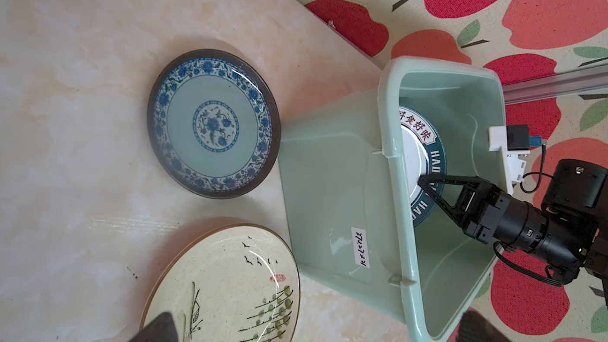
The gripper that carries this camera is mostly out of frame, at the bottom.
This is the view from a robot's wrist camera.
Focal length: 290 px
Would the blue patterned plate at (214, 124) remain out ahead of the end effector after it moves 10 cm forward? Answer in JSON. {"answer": true}
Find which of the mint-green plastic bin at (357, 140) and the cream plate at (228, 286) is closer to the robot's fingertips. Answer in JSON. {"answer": "mint-green plastic bin"}
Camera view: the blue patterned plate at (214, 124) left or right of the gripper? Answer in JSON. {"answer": "left"}
